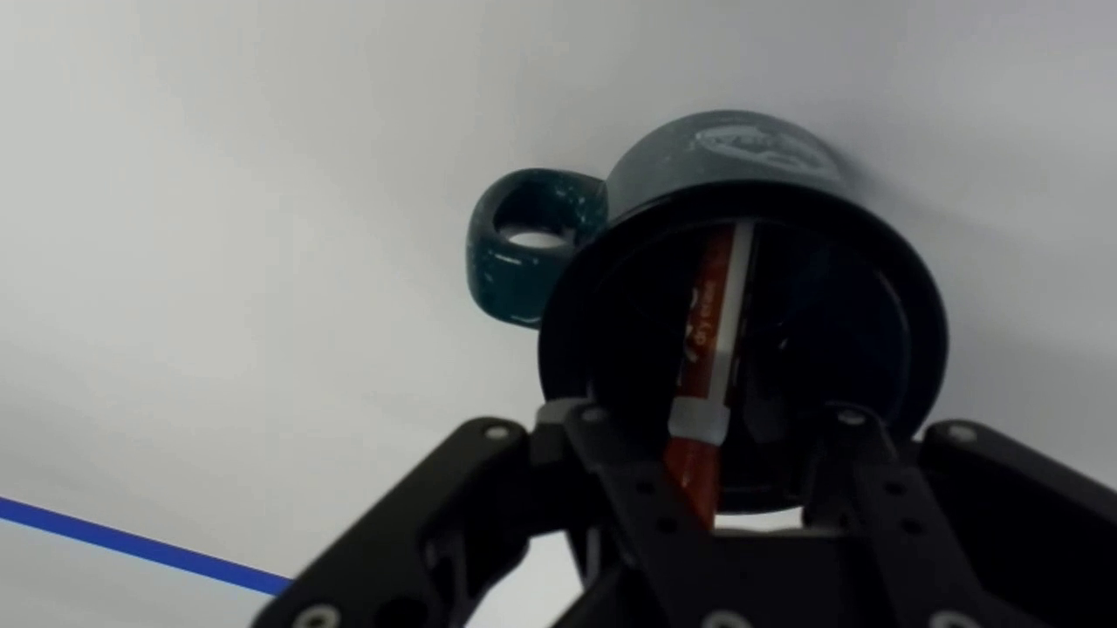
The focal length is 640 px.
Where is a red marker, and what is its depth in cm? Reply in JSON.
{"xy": [712, 322], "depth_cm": 19.8}
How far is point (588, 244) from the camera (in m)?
0.164
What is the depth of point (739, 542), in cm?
9.5
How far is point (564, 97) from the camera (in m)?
0.224
